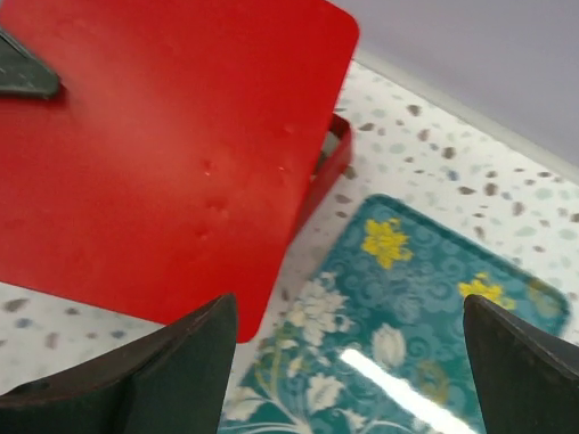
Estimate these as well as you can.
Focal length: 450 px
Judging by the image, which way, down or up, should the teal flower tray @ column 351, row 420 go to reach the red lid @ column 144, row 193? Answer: up
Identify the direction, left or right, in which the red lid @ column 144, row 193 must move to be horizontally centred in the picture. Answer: right
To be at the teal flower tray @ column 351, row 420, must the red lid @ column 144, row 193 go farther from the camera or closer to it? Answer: farther
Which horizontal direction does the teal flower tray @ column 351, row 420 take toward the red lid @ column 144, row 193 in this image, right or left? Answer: left
